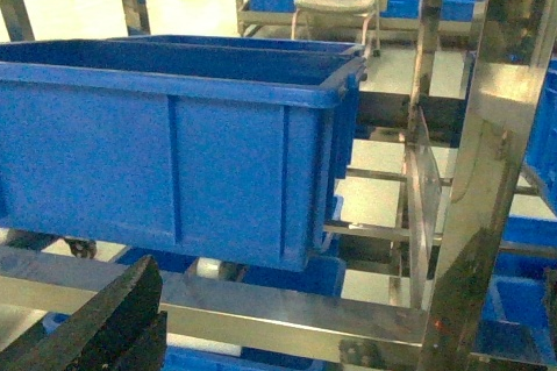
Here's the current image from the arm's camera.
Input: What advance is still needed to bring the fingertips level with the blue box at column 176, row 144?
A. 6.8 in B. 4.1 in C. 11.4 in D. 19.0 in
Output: C.
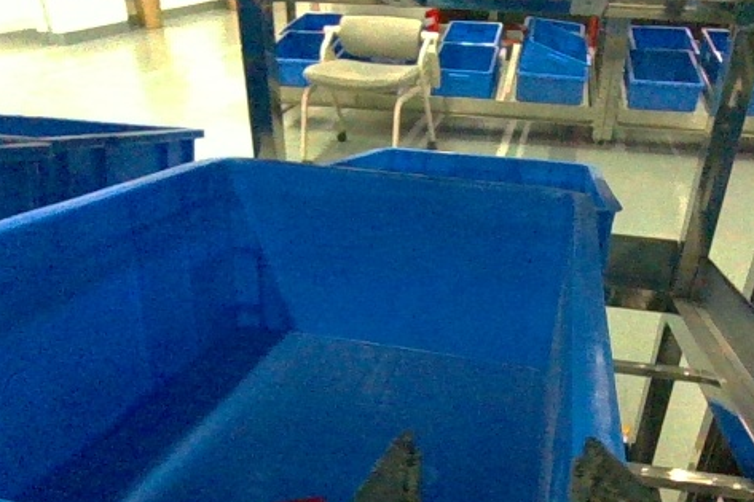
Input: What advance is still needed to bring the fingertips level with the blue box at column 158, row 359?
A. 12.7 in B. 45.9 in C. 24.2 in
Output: A.
